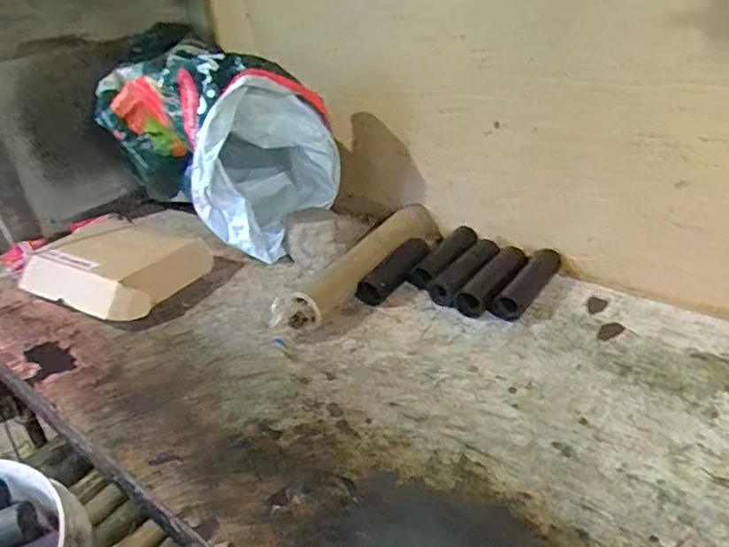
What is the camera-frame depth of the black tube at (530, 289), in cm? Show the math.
Edges: (555, 251), (499, 317)
True span across the view ≈ 15.4 cm
Apparent span = √((555 − 499)² + (317 − 251)²) = 87 px
Focal length ≈ 570 px
Depth = focal length × true span ÷ apparent span = 570 × 15.4 ÷ 87 = 100.9 cm
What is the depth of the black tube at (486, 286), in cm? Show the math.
Edges: (522, 250), (460, 312)
True span across the view ≈ 15.8 cm
Apparent span = √((522 − 460)² + (312 − 250)²) = 88 px
Depth = focal length × true span ÷ apparent span = 570 × 15.8 ÷ 88 = 102.3 cm
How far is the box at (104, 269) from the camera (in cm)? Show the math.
Edges: (19, 287), (213, 254)
True span across the view ≈ 39.5 cm
Apparent span = √((213 − 19)² + (287 − 254)²) = 197 px
Depth = focal length × true span ÷ apparent span = 570 × 39.5 ÷ 197 = 114.3 cm
